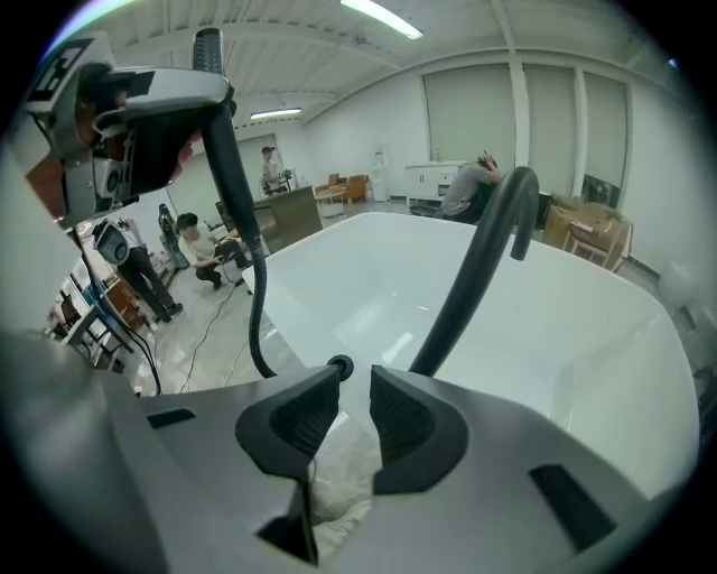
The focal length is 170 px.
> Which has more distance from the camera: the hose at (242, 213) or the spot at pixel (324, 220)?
The spot at pixel (324, 220) is farther.
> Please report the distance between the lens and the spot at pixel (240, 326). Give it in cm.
118.3cm from the camera.
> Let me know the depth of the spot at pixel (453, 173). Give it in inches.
Estimated at 86.6in.
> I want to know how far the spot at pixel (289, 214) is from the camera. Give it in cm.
Around 145.5cm.
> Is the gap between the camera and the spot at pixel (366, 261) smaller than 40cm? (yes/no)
No.
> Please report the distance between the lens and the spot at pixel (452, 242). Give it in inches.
Close to 26.0in.
